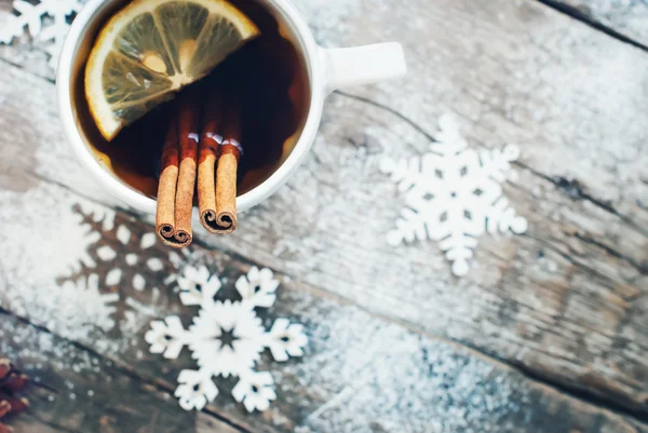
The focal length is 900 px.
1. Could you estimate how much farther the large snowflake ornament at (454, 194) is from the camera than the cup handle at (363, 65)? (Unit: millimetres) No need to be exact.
77 millimeters, approximately.
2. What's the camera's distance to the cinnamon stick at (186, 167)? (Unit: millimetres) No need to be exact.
280 millimeters or so.
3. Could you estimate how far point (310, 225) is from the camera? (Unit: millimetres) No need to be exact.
About 351 millimeters.
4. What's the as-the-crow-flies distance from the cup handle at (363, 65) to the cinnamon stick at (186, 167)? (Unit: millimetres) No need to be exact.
Around 63 millimeters, point to point.
